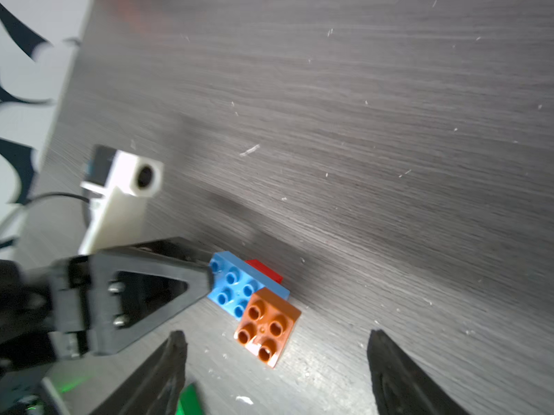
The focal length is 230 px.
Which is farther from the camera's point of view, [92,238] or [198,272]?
[92,238]

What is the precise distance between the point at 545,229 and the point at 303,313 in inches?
6.42

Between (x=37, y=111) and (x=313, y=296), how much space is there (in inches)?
24.05

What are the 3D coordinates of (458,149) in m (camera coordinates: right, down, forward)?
(0.125, -0.037, 0.156)

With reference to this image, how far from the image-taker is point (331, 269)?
184mm

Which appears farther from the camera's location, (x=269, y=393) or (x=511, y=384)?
(x=269, y=393)

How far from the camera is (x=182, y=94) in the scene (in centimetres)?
29.0

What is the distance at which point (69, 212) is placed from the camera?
37.7cm

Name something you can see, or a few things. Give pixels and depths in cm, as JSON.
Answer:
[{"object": "orange-brown brick", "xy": [267, 327], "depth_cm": 14.4}]

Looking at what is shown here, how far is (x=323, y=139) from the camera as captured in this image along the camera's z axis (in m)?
0.201

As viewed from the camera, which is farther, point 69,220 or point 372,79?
point 69,220

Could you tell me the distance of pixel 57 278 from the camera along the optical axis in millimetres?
162

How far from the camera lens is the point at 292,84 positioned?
0.728ft

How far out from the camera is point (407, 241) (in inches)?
6.42

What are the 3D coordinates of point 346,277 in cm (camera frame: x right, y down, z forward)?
(5.4, 5.1, 17.8)

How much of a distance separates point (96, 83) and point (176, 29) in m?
0.181

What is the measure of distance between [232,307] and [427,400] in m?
0.135

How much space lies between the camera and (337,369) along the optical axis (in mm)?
173
